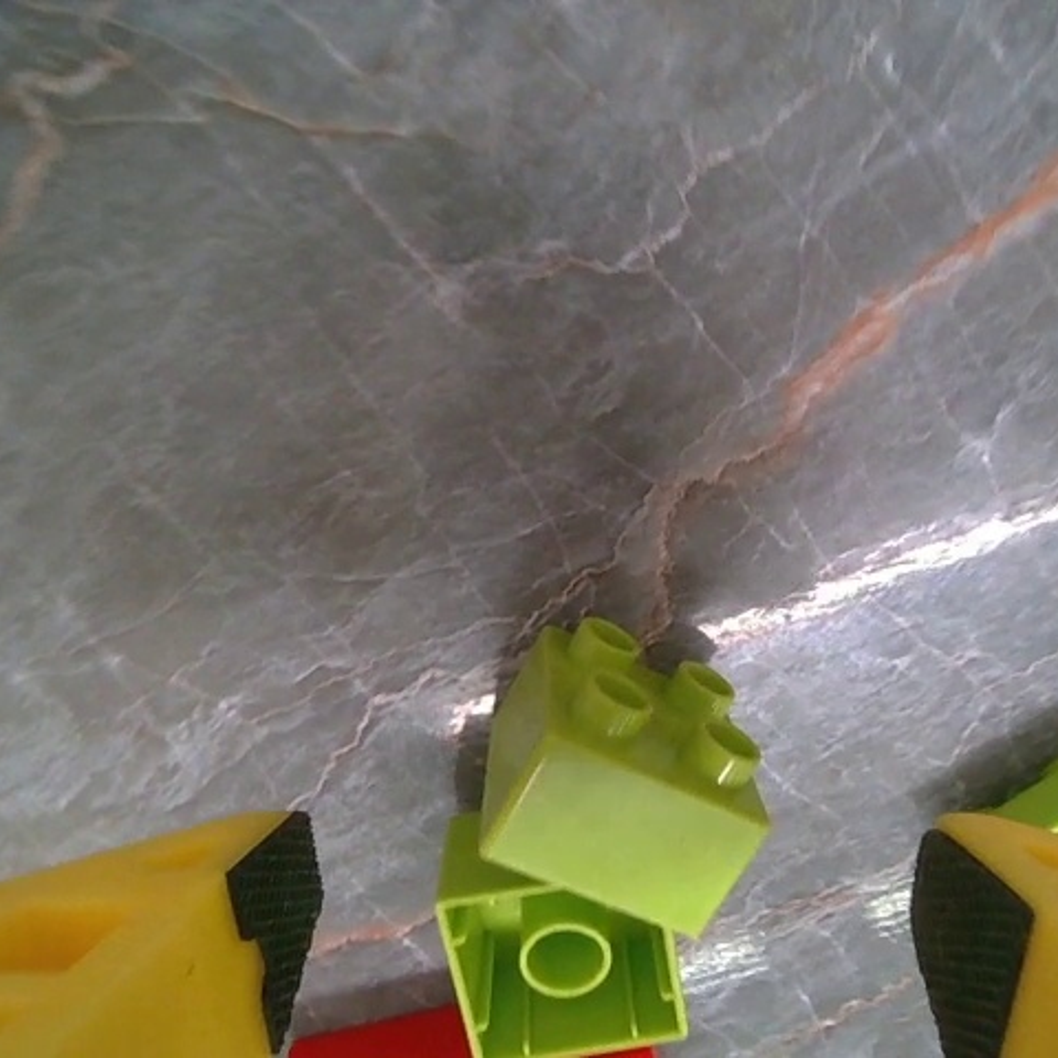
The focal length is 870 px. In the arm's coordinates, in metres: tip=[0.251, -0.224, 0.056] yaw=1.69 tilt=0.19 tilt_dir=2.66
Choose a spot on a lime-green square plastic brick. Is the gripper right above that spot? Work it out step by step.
Lime-green square plastic brick: pixel (627, 776)
Going straight down, the gripper lands at: (606, 797)
Gap right in the image ≈ 0.002 m
Gap up in the image ≈ 0.003 m
Image right, in the arm's axes = (cos(yaw), sin(yaw)) = (cos(1.69), sin(1.69)) = (-0.119, 0.993)
Image up, in the arm's axes = (-sin(yaw), cos(yaw)) = (-0.993, -0.119)
Move = gap right × image right + gap up × image up = 0.002 × (-0.119, 0.993) + 0.003 × (-0.993, -0.119) = (-0.003, 0.002) m
Target = tip + move = (0.251, -0.224) + (-0.003, 0.002) = (0.248, -0.222) m
Distance to move = √((-0.003)² + 0.002²) = 0.004 m
Lined up (within 0.02 m)? 0.004 < 0.02, so yes
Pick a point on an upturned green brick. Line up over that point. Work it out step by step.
Upturned green brick: pixel (565, 962)
Going straight down, the gripper lands at: (606, 797)
Gap right in the image ≈ -0.005 m
Gap up in the image ≈ -0.036 m
Image right, in the arm's axes = (cos(yaw), sin(yaw)) = (cos(1.69), sin(1.69)) = (-0.119, 0.993)
Image up, in the arm's axes = (-sin(yaw), cos(yaw)) = (-0.993, -0.119)
Move = gap right × image right + gap up × image up = -0.005 × (-0.119, 0.993) + (-0.036) × (-0.993, -0.119) = (0.036, -0.001) m
Target = tip + move = (0.251, -0.224) + (0.036, -0.001) = (0.287, -0.225) m
Distance to move = √(0.036² + (-0.001)²) = 0.036 m
Lined up before moving (within 0.02 m)? 0.036 ≥ 0.02, so no
